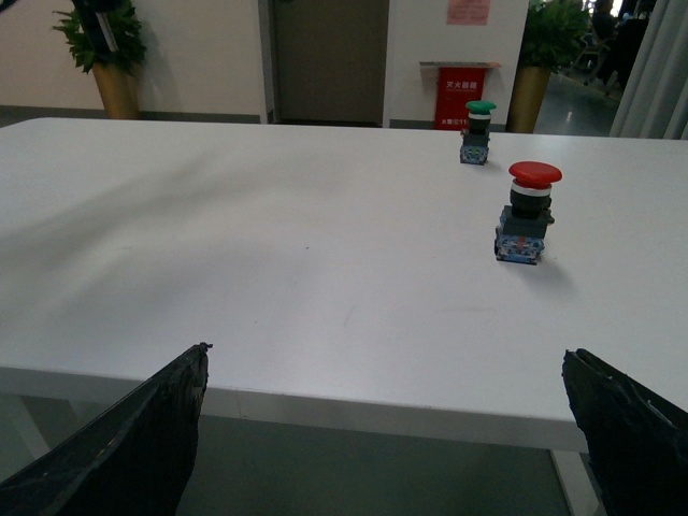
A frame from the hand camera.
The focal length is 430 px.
[request] I need the distance from the fingertips to the red mushroom button at (527, 215). In millimetres, please.
[reply] About 265 mm
